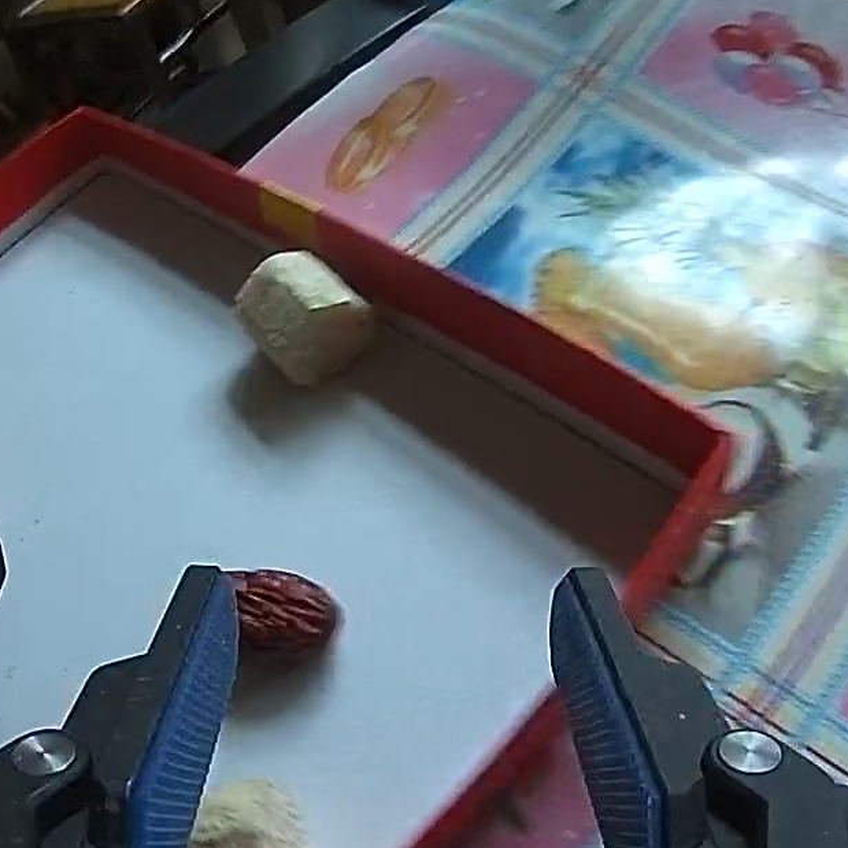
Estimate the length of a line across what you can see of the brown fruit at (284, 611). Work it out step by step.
True size ≈ 1.7 cm
Endpoints: (284, 571), (284, 655)
Size in pixels = 655 − 571 = 84 px
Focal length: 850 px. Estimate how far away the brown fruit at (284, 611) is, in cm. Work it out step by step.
Distance = focal length × true size / size in pixels = 850 × 1.7 / 84 = 17.2 cm
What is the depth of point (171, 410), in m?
0.220
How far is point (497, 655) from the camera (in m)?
0.160
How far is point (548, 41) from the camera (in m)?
0.272
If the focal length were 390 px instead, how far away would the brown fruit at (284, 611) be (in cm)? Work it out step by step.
Distance = focal length × true size / size in pixels = 390 × 1.7 / 84 = 7.9 cm
